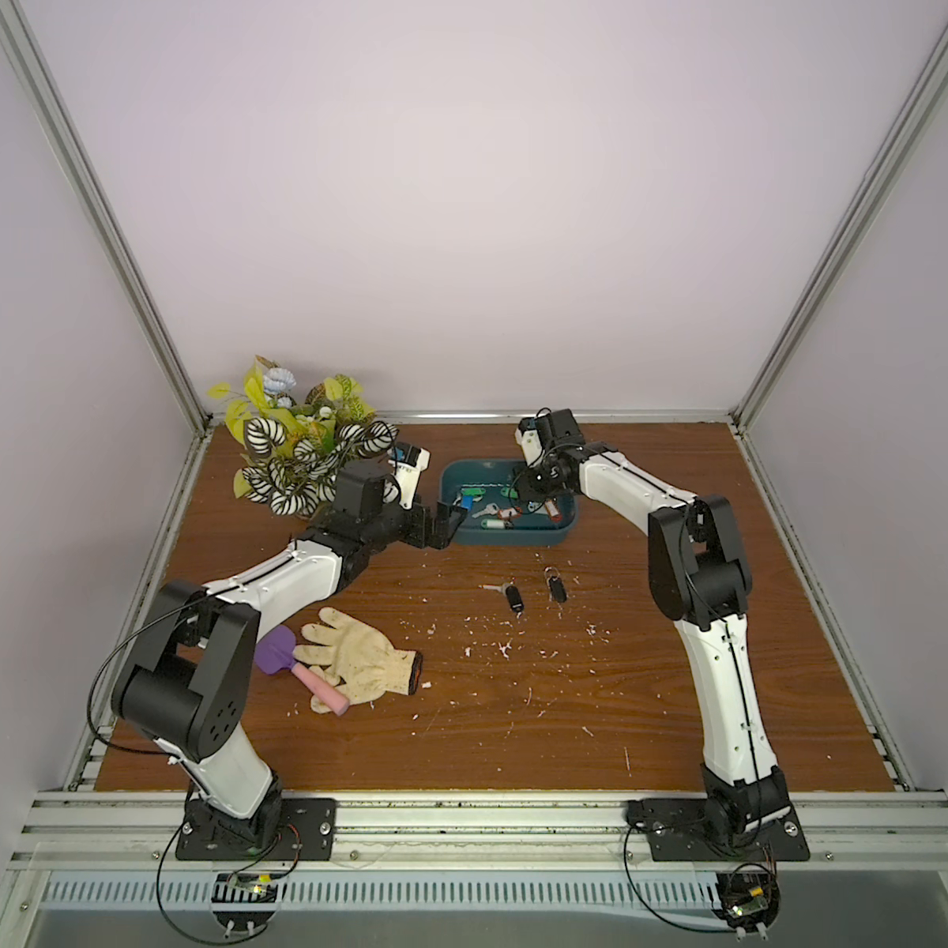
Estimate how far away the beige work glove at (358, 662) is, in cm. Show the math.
Edges: (342, 692), (373, 632)
Actual size: about 10.0 cm
Size in pixels = sqrt((373 - 342)^2 + (692 - 632)^2) = 68 px
Focal length: about 570 px
Distance from the camera = focal length * actual size / size in pixels = 570 * 10.0 / 68 = 83.8 cm
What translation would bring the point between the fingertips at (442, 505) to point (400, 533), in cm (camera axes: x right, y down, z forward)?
-5.9, 3.2, -10.3
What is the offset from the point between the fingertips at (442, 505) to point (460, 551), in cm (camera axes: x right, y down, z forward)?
3.5, 8.8, 11.1
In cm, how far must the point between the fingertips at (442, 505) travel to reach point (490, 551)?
17.4
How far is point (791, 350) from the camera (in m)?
1.095
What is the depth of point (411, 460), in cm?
81.7
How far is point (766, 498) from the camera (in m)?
1.151
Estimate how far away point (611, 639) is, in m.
0.924
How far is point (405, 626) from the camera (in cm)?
94.2
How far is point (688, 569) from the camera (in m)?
0.626
